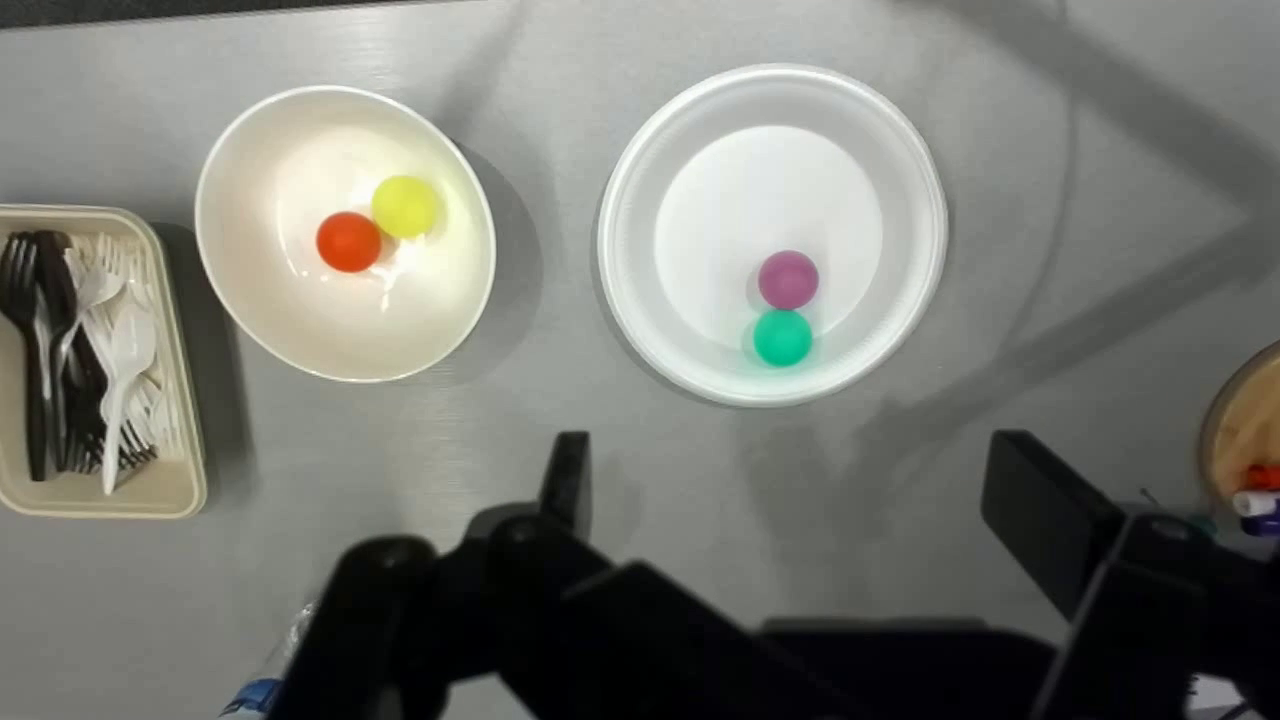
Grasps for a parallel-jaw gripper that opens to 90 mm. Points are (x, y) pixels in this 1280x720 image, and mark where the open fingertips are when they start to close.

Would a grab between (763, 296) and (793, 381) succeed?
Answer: No

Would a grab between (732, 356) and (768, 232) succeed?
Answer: No

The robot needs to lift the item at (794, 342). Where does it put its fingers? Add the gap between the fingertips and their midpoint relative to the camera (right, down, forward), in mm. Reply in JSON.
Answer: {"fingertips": [[741, 302], [818, 303]], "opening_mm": 52, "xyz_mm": [95, -41, 505]}

